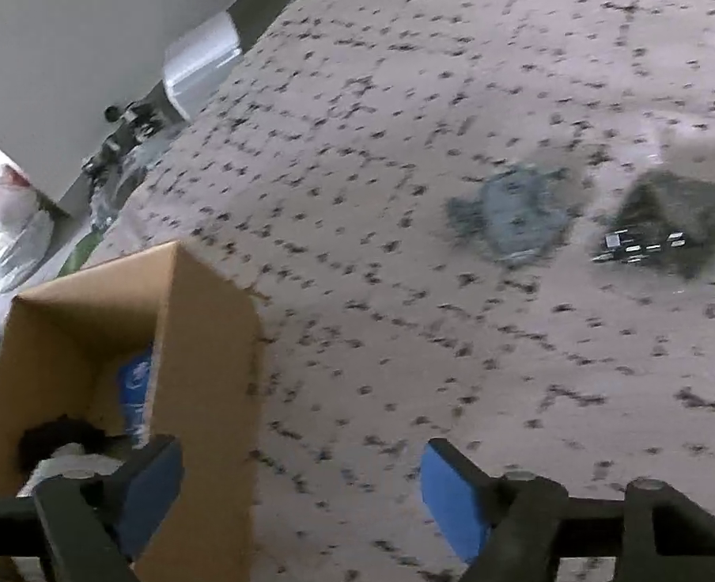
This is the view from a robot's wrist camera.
depth order pixel x=95, y=52 vs pixel x=508, y=121 - farther = pixel x=95, y=52
straight-line distance pixel x=209, y=226 to pixel x=95, y=52 (millimeters) = 1086
true distance pixel x=82, y=458 to pixel x=509, y=135 (millimeters) = 335
pixel x=31, y=39 camera range (millimeters) = 1103
distant one of pixel x=509, y=135, pixel x=209, y=226 = pixel x=209, y=226
viewer distance to pixel x=353, y=375 (millimeters) = 333
viewer distance to pixel x=82, y=458 (millimeters) = 309
pixel x=31, y=39 / pixel x=508, y=121 distance (millimeters) = 1194
